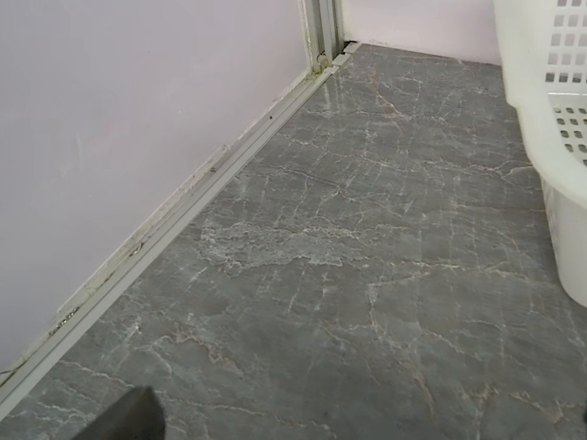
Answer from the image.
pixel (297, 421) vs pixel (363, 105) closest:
Pixel (297, 421).
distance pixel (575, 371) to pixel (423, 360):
7.0 cm.
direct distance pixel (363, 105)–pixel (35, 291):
26.5 cm.
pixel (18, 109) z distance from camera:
26.1 cm.
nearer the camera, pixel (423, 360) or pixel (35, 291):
Pixel (423, 360).
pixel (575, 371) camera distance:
18.9 cm.
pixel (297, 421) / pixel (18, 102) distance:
21.8 cm.
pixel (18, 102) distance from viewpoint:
26.0 cm.
